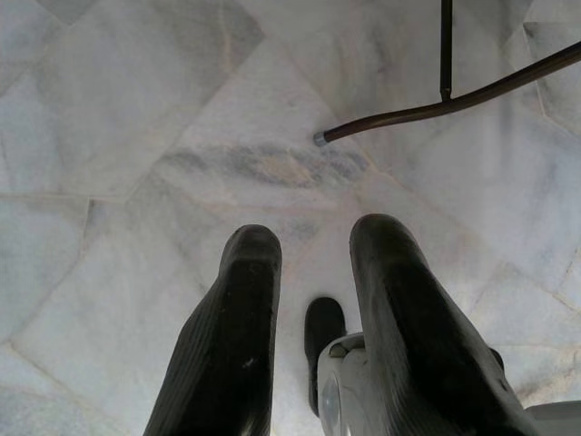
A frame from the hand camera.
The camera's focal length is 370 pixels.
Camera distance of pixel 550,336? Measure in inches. It's 25.8 inches away.
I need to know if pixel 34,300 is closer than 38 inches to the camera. Yes
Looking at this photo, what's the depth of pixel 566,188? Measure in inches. Close to 27.8 inches.
